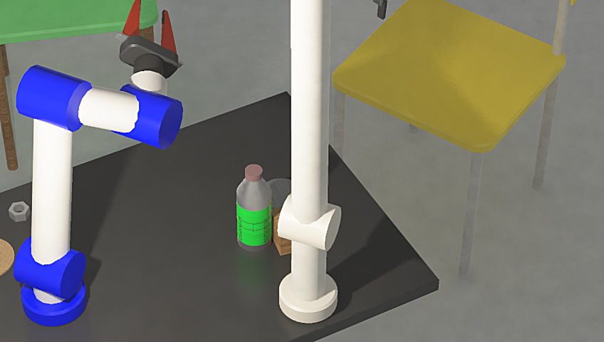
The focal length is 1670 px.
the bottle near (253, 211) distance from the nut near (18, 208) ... 0.45 meters
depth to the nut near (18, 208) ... 3.00 meters
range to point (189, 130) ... 3.16 meters
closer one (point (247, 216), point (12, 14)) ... point (247, 216)
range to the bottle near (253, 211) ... 2.87 meters
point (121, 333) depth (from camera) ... 2.80 meters
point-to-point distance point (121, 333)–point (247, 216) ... 0.29 meters
